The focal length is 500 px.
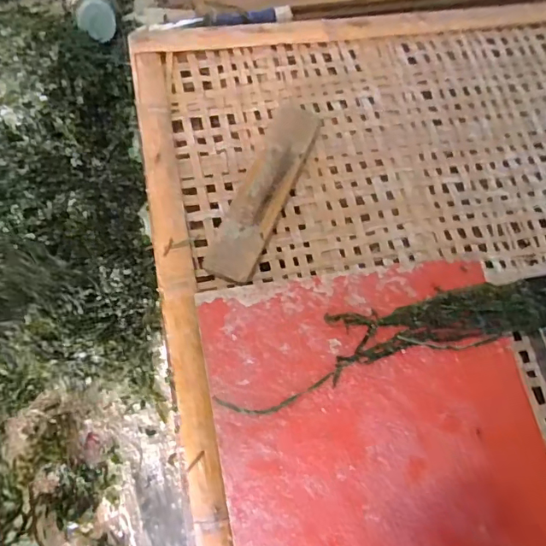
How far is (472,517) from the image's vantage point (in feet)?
1.440

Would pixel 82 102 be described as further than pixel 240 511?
Yes

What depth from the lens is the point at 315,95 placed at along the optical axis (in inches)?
26.09

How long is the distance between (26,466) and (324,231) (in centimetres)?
42.2

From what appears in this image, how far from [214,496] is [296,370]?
0.139 metres

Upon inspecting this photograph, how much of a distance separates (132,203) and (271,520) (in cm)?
42.9

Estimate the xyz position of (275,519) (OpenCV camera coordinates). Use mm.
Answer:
(2, 218, 418)

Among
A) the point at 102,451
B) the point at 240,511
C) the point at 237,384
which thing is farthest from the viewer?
the point at 102,451

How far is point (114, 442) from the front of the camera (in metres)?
0.538

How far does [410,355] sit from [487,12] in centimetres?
54.8

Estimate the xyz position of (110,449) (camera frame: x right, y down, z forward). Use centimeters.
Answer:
(-18.4, 20.0, 53.5)

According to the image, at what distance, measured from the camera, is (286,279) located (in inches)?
21.21

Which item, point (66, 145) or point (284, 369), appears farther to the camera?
point (66, 145)

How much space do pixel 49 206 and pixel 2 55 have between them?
6.59 inches

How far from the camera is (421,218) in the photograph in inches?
23.65

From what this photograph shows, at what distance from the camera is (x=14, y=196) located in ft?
1.890

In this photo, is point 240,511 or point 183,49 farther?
point 183,49

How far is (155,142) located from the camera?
592 mm

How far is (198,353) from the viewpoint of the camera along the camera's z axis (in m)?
0.482

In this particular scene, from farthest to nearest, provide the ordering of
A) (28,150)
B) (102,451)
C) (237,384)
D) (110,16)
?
(110,16), (28,150), (102,451), (237,384)

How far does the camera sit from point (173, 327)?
501 mm

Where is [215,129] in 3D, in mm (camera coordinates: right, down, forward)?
(-71, -166, 626)

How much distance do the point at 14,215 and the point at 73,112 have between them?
6.11 inches
